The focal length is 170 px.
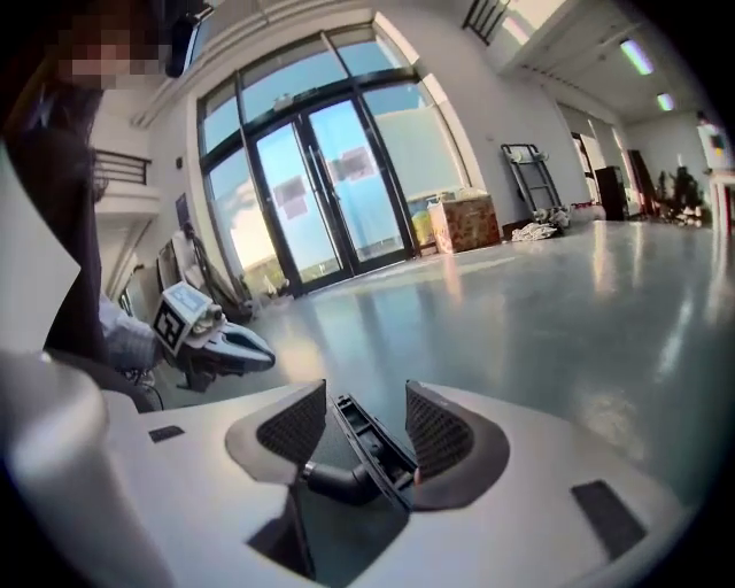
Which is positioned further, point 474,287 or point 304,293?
point 304,293

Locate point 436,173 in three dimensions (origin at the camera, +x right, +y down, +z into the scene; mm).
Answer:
(911, -1585, 1868)

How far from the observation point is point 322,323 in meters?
0.877

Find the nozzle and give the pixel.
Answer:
(369, 441)

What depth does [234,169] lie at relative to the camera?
1880mm

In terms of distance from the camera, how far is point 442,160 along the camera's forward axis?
5.926 feet

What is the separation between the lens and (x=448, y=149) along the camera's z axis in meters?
1.753

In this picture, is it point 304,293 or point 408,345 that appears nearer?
point 408,345

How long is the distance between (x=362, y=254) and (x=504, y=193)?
194.9cm

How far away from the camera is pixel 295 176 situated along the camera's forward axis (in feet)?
6.228

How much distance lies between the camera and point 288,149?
179.5cm

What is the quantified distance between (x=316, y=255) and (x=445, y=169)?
204.3 centimetres

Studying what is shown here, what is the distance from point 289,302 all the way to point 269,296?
29.7 cm

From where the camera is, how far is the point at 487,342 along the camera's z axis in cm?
33.5

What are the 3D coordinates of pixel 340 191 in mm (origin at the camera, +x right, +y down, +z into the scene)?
(-320, -1315, 1948)

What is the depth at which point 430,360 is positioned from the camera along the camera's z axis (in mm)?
361

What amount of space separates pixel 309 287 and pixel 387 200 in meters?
1.519

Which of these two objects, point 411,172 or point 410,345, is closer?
point 410,345
